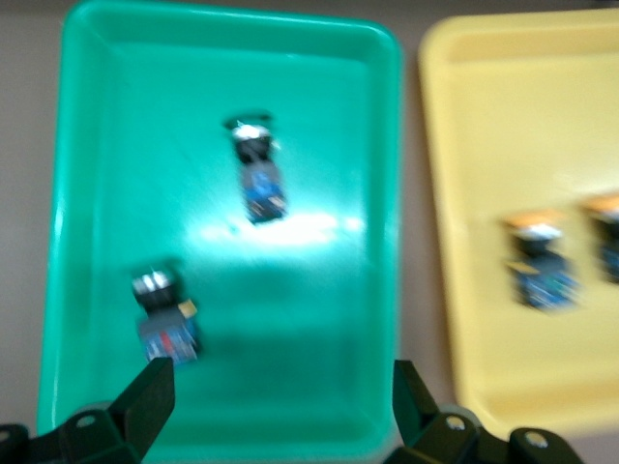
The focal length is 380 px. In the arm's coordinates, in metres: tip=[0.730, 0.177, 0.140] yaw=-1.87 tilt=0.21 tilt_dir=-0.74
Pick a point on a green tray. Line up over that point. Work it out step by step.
Green tray: at (293, 294)
Going straight down, the gripper lands at: (281, 322)
Error right in the image ≈ 0.010 m
Error up in the image ≈ 0.022 m
Image right, in the arm's axes = (cos(yaw), sin(yaw)) = (cos(-1.87), sin(-1.87)) = (-0.295, -0.956)
Image up, in the arm's axes = (-sin(yaw), cos(yaw)) = (0.956, -0.295)
Move = error right * image right + error up * image up = 0.010 * (-0.295, -0.956) + 0.022 * (0.956, -0.295) = (0.018, -0.016) m
Target = tip + move = (0.730, 0.177) + (0.018, -0.016) = (0.748, 0.161) m
Length of the move = sqrt(0.018^2 + (-0.016)^2) = 0.024 m
Lined up before the move (within 0.02 m)? 0.024 >= 0.02, so no
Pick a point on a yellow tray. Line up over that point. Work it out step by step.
Yellow tray: at (520, 87)
Going straight down, the gripper lands at: (281, 322)
Error right in the image ≈ 0.210 m
Error up in the image ≈ 0.199 m
Image right, in the arm's axes = (cos(yaw), sin(yaw)) = (cos(-1.87), sin(-1.87)) = (-0.295, -0.956)
Image up, in the arm's axes = (-sin(yaw), cos(yaw)) = (0.956, -0.295)
Move = error right * image right + error up * image up = 0.210 * (-0.295, -0.956) + 0.199 * (0.956, -0.295) = (0.128, -0.259) m
Target = tip + move = (0.730, 0.177) + (0.128, -0.259) = (0.858, -0.082) m
Length of the move = sqrt(0.128^2 + (-0.259)^2) = 0.289 m
Lined up before the move (within 0.02 m)? 0.289 >= 0.02, so no
